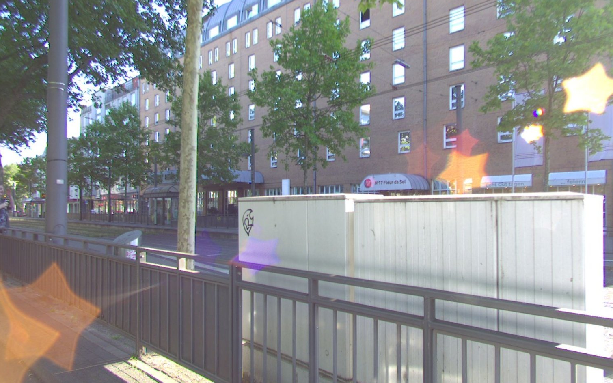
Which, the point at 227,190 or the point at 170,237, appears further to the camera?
the point at 227,190

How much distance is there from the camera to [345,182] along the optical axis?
36.3 meters

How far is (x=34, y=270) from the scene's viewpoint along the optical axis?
607 cm

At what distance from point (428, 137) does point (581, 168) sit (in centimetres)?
1020

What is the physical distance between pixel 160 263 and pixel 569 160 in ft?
80.1

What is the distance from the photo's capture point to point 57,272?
529 centimetres

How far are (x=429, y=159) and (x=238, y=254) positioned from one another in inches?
804

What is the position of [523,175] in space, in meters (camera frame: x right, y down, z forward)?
(14.05, -1.00, 26.08)

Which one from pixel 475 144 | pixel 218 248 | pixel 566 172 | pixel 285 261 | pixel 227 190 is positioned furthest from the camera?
pixel 227 190

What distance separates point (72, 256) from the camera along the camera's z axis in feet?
16.2

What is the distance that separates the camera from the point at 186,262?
34.8ft

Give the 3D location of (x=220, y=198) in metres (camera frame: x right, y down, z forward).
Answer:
(-10.54, 0.87, 49.68)

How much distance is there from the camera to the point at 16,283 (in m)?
7.32

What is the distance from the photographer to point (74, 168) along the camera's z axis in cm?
5350

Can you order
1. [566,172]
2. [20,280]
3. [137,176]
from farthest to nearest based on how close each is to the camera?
1. [137,176]
2. [566,172]
3. [20,280]

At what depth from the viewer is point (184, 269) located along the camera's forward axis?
9556mm

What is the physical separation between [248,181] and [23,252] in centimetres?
1852

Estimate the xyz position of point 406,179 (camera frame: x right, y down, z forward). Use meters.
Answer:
(7.18, -0.82, 28.88)

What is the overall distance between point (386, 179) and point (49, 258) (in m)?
26.2

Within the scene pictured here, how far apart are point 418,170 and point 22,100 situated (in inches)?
998

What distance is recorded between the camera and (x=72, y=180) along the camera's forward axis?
147 feet

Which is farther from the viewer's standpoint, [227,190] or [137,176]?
[227,190]

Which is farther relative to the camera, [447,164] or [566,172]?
[447,164]
